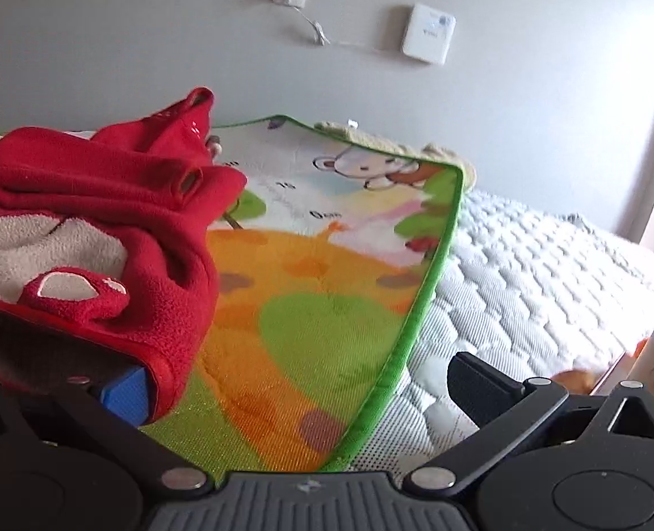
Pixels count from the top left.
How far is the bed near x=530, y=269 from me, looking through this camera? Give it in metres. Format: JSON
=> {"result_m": 0.646}
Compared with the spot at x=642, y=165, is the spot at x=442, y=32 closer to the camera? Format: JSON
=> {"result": true}
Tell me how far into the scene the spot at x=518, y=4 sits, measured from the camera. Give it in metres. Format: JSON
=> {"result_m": 1.030}
